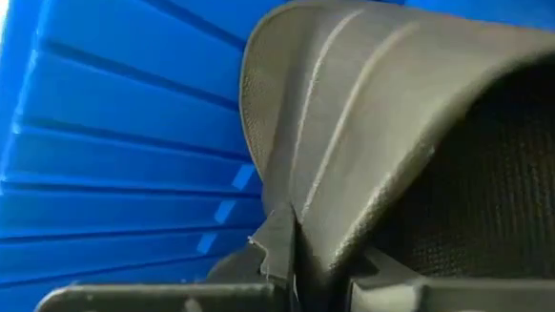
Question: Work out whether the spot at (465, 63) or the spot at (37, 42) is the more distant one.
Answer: the spot at (37, 42)

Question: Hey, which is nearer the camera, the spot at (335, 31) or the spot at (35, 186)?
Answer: the spot at (335, 31)

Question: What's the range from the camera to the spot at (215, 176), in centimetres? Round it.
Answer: 18 cm

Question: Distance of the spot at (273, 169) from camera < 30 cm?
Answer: yes

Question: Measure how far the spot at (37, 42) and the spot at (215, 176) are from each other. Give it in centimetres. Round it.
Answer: 10 cm

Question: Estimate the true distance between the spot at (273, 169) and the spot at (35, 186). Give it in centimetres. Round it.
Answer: 10 cm

